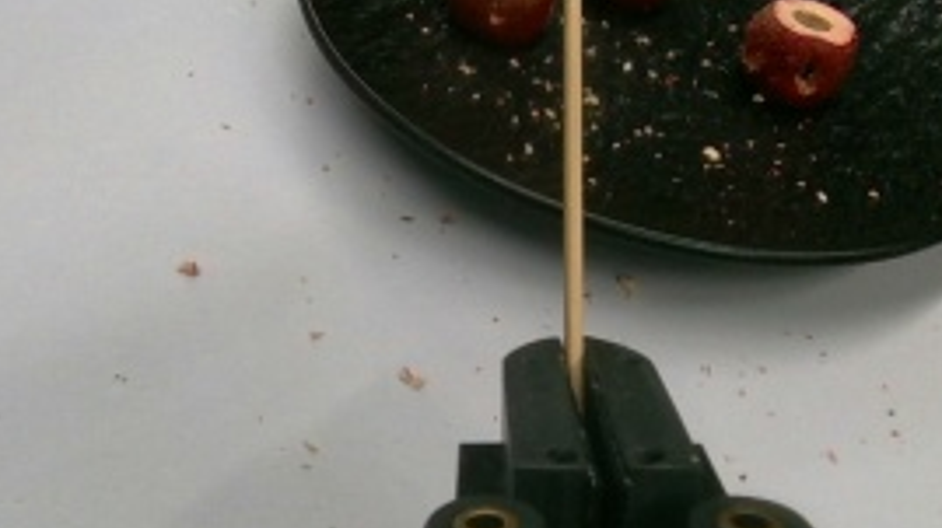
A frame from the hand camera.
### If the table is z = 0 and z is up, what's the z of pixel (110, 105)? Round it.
0 centimetres

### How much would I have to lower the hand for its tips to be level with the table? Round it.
3 centimetres

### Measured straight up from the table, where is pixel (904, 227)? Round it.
2 centimetres

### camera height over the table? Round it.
13 centimetres

